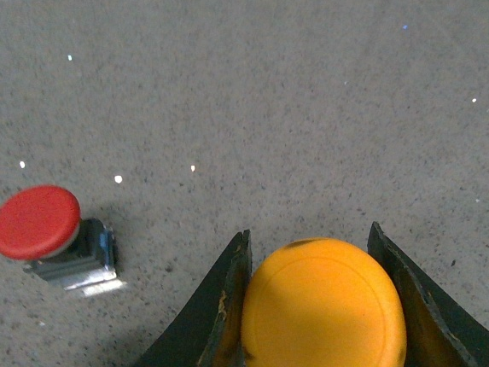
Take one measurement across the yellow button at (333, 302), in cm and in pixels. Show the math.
Physical size ≈ 3.5 cm
Opposite edges: (244, 302), (399, 302)
Apparent size = 399 - 244 = 155 px
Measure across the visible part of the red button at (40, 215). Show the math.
Physical size ≈ 3.5 cm
Opposite edges: (40, 186), (40, 257)
Apparent size = 257 - 186 = 71 px
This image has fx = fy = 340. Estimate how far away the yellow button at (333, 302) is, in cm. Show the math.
Distance from the camera = focal length × physical size / apparent size = 340 × 3.5 / 155 = 7.7 cm
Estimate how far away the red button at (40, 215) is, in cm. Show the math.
Distance from the camera = focal length × physical size / apparent size = 340 × 3.5 / 71 = 16.8 cm
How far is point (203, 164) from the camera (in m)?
0.27
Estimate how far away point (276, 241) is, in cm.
24.0
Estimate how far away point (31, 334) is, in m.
0.20
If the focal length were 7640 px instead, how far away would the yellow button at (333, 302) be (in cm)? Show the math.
Distance from the camera = focal length × physical size / apparent size = 7640 × 3.5 / 155 = 172.5 cm
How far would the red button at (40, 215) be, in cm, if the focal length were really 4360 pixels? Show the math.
Distance from the camera = focal length × physical size / apparent size = 4360 × 3.5 / 71 = 214.9 cm
